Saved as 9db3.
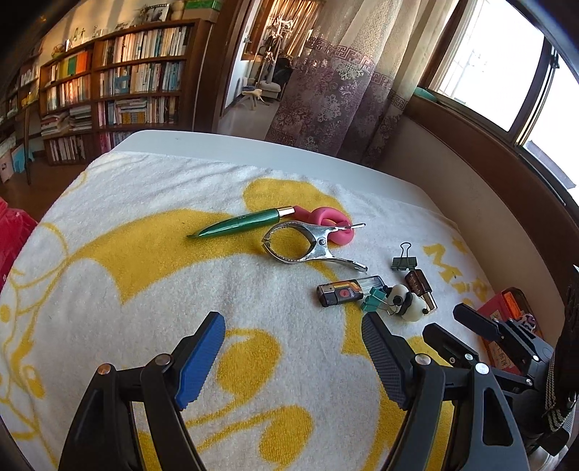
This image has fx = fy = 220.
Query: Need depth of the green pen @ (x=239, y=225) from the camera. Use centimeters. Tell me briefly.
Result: Somewhere near 22.0 cm.
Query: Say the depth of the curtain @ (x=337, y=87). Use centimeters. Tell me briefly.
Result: I'd estimate 52.0 cm.
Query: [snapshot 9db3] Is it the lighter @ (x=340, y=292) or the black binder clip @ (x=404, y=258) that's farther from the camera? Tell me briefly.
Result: Probably the black binder clip.
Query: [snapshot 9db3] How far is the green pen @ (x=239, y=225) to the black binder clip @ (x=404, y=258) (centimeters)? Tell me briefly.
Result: About 20.4 cm, straight-line.
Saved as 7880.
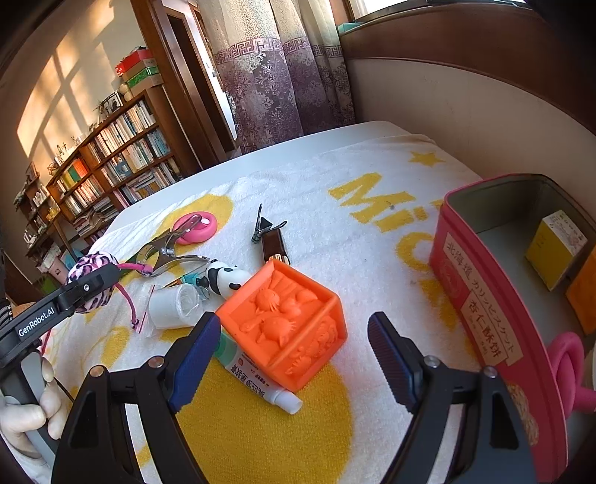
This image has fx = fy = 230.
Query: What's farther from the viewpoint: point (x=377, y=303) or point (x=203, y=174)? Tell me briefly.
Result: Point (x=203, y=174) sits farther back.
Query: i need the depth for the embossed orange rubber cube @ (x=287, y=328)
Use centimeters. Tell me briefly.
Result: Around 10.8 cm.
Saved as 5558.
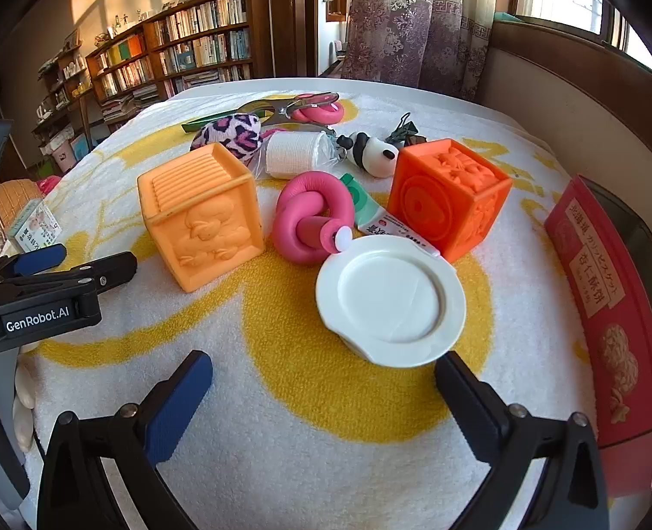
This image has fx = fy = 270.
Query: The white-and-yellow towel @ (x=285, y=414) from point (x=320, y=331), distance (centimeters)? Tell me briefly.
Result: The distance is about 3.8 cm.
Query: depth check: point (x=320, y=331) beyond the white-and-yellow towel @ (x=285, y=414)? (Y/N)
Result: Y
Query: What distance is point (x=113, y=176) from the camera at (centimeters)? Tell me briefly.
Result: 19.5 cm from the camera.
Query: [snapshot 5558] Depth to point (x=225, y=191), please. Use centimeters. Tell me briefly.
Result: Looks like 10.2 cm.
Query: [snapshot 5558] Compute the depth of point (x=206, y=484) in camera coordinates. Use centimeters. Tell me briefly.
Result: Looks like 6.6 cm.
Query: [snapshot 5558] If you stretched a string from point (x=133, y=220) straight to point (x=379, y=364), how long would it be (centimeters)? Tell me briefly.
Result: Around 19.0 cm, point to point.
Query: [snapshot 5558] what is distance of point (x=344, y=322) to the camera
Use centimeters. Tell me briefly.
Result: Somewhere near 8.8 cm.
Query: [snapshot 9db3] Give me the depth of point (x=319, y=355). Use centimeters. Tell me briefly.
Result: Around 16.6 cm.
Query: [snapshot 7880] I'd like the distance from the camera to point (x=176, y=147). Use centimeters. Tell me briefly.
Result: 130.8 cm from the camera.
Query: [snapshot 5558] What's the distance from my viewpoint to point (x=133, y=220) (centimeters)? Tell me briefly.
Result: I'd estimate 15.7 cm.
